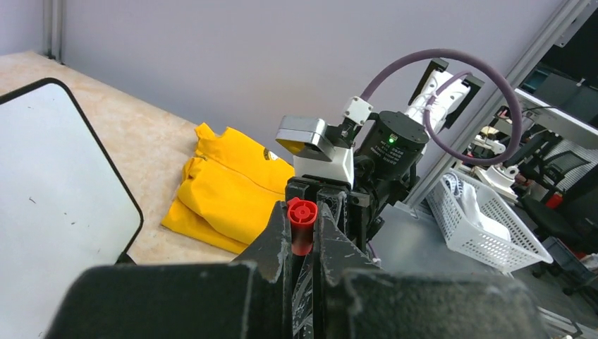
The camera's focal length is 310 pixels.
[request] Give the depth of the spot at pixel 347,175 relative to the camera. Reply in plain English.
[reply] I'd estimate 26.3cm.
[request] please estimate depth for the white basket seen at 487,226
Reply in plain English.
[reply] Estimated at 80.5cm.
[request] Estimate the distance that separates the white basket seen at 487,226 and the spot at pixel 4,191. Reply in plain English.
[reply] Looks like 93.3cm.
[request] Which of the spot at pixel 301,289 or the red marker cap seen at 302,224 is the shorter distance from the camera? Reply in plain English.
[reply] It's the red marker cap seen at 302,224.
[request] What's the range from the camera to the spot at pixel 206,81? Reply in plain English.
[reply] Close to 76.1cm.
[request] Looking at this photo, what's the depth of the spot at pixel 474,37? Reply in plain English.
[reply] I'd say 66.5cm.
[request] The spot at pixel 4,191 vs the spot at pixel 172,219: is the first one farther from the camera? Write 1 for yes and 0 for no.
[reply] 0
